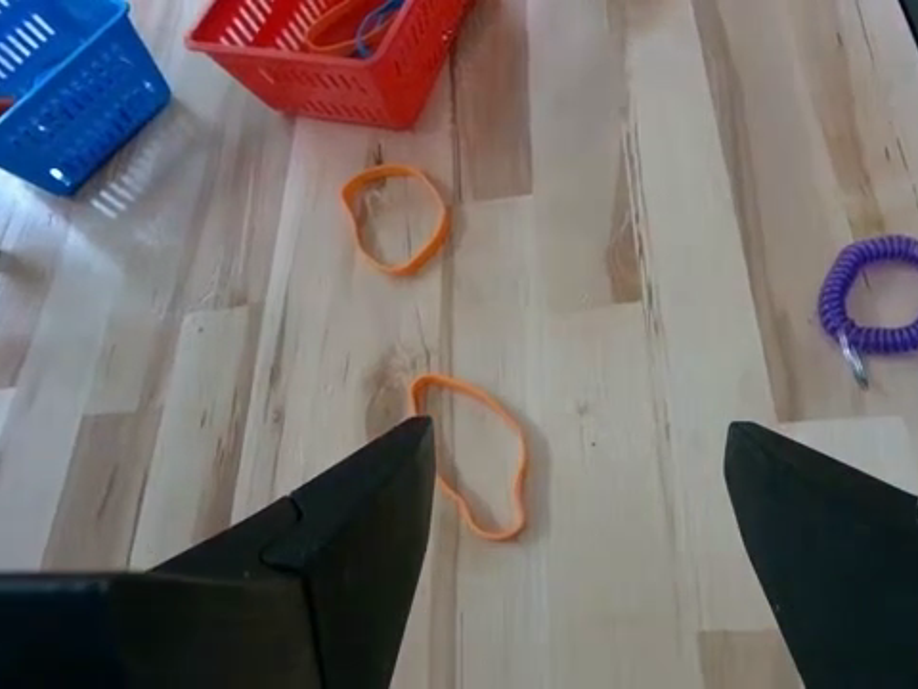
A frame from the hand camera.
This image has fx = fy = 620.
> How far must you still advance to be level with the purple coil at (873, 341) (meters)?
0.120 meters.
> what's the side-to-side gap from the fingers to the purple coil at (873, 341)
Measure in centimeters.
Right by 12.0 centimeters.
